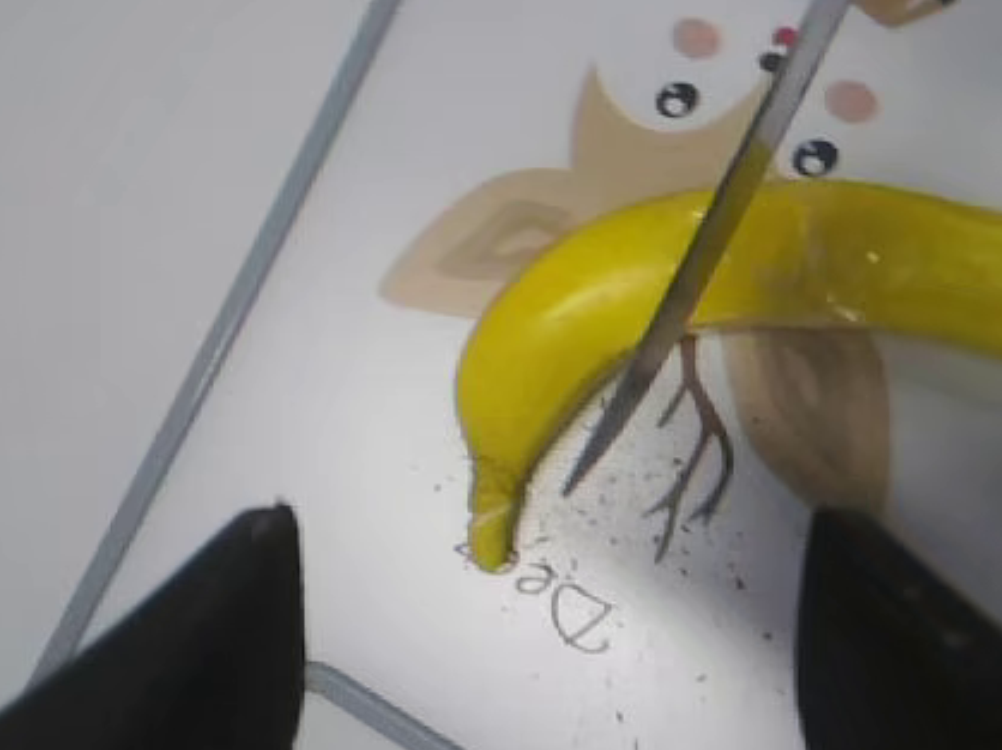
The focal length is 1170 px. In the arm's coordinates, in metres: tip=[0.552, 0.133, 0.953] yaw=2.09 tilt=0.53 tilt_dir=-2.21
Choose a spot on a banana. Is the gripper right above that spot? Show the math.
Banana: at (825, 255)
Spot straight below the gripper: (699, 505)
Error right in the image ≈ 0.031 m
Error up in the image ≈ 0.058 m
Image right, in the arm's axes = (cos(yaw), sin(yaw)) = (cos(2.09), sin(2.09)) = (-0.496, 0.868)
Image up, in the arm's axes = (-sin(yaw), cos(yaw)) = (-0.868, -0.496)
Move = error right × image right + error up × image up = 0.031 × (-0.496, 0.868) + 0.058 × (-0.868, -0.496) = (-0.066, -0.002) m
Goal = tip + move = (0.552, 0.133) + (-0.066, -0.002) = (0.486, 0.131) m
Distance to move = √((-0.066)² + (-0.002)²) = 0.066 m
Lined up (within 0.02 m)? 0.066 ≥ 0.02, so no
